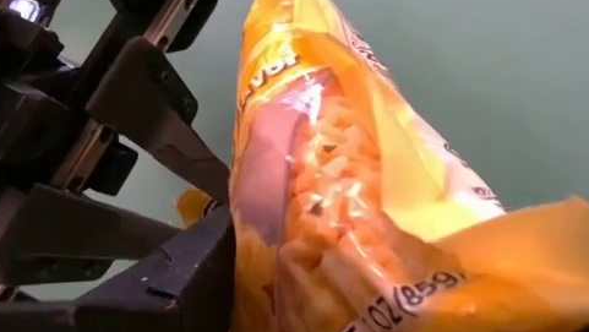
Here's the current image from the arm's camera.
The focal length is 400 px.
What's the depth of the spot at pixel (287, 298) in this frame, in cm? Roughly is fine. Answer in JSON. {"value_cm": 8}
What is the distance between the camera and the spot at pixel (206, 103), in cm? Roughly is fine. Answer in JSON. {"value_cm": 24}
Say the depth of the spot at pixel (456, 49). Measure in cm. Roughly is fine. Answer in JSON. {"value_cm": 14}
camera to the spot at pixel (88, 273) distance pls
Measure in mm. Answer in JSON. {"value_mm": 130}
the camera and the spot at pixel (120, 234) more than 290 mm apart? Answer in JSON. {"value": false}
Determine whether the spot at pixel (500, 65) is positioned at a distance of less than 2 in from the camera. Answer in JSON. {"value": false}
